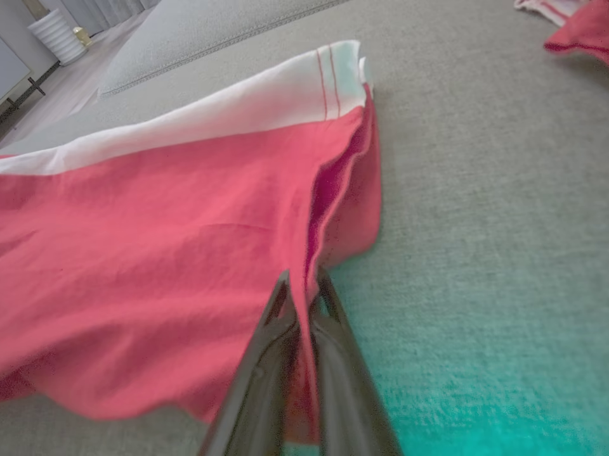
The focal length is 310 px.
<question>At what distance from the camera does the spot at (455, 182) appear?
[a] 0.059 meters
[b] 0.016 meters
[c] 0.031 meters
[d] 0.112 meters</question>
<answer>[d] 0.112 meters</answer>
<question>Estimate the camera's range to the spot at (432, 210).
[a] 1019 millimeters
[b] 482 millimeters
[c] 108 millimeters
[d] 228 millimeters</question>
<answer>[c] 108 millimeters</answer>
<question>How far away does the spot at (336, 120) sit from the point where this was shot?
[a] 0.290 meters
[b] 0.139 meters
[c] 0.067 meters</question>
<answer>[b] 0.139 meters</answer>
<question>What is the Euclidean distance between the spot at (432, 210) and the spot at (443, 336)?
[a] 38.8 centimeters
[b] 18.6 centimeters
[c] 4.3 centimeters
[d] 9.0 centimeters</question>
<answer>[c] 4.3 centimeters</answer>
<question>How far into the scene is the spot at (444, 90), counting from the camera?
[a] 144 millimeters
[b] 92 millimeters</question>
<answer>[a] 144 millimeters</answer>
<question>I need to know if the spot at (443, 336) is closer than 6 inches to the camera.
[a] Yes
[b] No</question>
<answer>[a] Yes</answer>
